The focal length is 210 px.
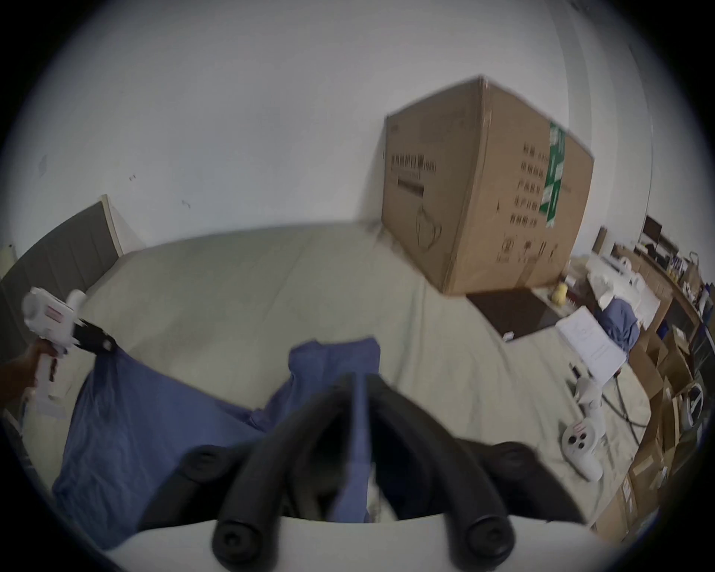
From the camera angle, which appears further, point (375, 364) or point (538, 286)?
point (538, 286)

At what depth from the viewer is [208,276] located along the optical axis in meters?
0.510

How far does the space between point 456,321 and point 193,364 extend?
19.66 inches

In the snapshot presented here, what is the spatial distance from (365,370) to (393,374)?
0.145ft

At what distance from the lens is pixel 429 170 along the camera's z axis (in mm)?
479

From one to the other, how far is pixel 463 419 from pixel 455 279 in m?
0.308

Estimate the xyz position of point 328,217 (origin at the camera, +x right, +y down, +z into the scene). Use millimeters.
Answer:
(-131, -317, 933)

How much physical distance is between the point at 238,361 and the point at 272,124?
866mm

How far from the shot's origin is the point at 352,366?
291 mm

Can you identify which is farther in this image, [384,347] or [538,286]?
[538,286]

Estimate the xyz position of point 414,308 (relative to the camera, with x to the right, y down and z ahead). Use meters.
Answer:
(0.119, 0.045, 0.431)

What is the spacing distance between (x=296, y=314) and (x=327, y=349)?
0.394 ft

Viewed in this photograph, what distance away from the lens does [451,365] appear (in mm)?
307

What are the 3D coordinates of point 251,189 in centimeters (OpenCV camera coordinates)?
(-45.8, -42.0, 78.2)

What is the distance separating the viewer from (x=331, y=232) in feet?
2.614

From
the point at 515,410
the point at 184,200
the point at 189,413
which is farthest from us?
the point at 184,200

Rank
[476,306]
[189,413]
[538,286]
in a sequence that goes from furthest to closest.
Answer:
[538,286]
[476,306]
[189,413]

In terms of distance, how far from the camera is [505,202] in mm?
351

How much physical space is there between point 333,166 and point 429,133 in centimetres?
48.4

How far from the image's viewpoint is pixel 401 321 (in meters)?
0.396

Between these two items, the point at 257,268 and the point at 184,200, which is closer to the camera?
the point at 257,268

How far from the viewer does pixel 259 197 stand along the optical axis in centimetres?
81.4

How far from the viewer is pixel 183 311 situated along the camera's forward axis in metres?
0.380
